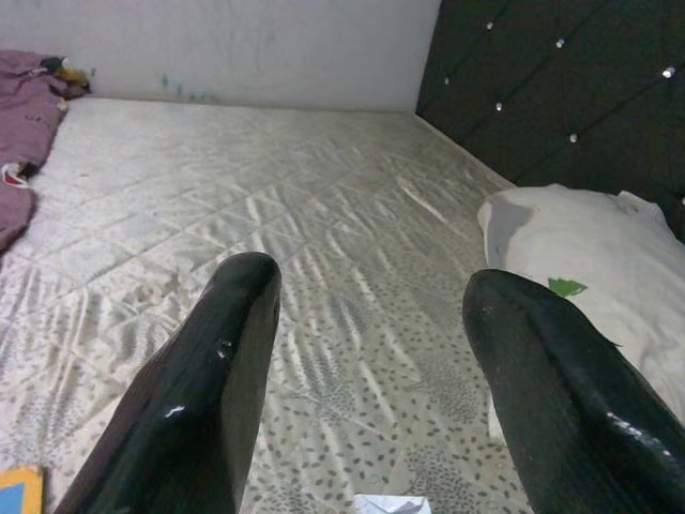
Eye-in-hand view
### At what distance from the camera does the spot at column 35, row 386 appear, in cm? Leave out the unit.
48.1

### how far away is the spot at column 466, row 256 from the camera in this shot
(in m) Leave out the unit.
0.856

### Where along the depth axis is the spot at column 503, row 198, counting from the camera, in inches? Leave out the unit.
33.6

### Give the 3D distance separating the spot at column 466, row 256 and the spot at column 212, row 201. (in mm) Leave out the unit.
513

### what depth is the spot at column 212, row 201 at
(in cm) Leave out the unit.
86.2

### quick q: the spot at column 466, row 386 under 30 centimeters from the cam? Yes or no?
No

